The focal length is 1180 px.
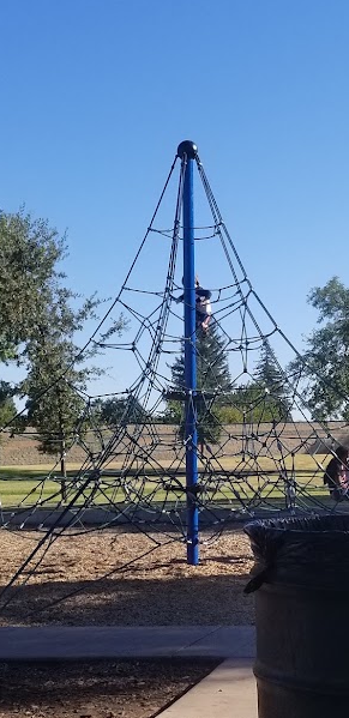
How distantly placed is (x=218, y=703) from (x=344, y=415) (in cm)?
2787

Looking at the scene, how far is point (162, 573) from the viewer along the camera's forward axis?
1307cm

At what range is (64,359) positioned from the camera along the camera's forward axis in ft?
95.5

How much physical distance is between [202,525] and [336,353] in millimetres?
35956

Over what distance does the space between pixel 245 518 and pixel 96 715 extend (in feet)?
27.5

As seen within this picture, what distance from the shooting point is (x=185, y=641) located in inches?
350

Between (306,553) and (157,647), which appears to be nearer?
(306,553)

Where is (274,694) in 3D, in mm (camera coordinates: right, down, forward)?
(233, 785, 2736)

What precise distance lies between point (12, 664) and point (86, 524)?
12150 mm

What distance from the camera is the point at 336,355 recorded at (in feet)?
157

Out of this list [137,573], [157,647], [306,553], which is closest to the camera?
[306,553]

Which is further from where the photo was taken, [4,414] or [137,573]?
[4,414]

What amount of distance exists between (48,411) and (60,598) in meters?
15.5

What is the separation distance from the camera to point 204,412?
554 inches

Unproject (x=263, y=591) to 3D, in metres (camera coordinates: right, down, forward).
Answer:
(0.21, 0.56, 2.83)

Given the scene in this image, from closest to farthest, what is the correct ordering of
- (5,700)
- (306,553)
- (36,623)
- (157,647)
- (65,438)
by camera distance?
(306,553) < (5,700) < (157,647) < (36,623) < (65,438)

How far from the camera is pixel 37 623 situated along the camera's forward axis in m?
10.3

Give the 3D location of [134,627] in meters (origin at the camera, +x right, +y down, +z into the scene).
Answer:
(-0.33, 2.22, 9.70)

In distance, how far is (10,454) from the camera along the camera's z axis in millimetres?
61046

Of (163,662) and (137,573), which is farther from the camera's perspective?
(137,573)

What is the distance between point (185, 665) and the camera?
815 cm

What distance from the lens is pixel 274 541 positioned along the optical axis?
2.77 metres

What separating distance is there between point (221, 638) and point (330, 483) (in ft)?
16.7
